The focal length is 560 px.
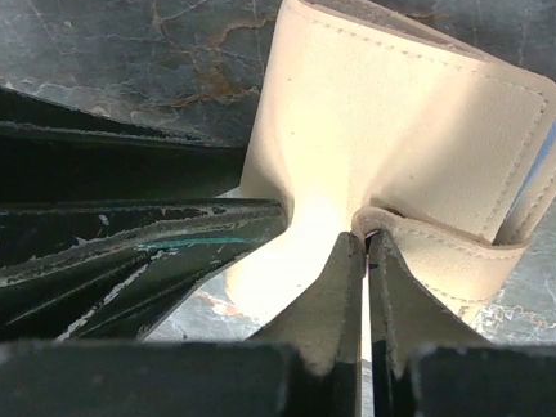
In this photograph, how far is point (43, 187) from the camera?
144mm

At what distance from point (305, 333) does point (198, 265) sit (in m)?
0.075

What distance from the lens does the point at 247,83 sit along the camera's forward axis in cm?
16.2

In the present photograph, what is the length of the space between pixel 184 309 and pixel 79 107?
0.283ft

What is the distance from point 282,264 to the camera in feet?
0.563

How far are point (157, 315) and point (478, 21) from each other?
0.368 feet

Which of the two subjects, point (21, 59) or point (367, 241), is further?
point (21, 59)

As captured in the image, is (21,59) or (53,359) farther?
(21,59)

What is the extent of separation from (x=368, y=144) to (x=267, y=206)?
1.31 inches

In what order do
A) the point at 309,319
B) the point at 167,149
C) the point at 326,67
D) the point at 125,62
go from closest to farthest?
the point at 309,319
the point at 326,67
the point at 167,149
the point at 125,62

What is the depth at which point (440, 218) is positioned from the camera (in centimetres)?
14.1

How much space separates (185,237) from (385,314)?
0.064 metres

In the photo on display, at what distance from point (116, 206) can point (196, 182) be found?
1.52 inches

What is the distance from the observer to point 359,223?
0.149 meters

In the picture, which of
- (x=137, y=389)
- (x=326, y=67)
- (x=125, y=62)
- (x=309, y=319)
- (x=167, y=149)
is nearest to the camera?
(x=137, y=389)

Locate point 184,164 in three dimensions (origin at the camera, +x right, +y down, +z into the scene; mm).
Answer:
(-25, -12, 159)

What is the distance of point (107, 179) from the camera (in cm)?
15.1

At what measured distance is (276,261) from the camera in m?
0.172

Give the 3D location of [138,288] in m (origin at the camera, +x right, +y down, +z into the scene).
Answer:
(-0.033, 0.020, 0.146)

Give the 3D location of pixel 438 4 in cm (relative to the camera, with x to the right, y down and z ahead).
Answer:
(3.8, -4.9, 12.8)

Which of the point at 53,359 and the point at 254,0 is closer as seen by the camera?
the point at 53,359

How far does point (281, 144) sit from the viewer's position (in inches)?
5.84

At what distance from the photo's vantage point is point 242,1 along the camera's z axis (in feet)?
0.487
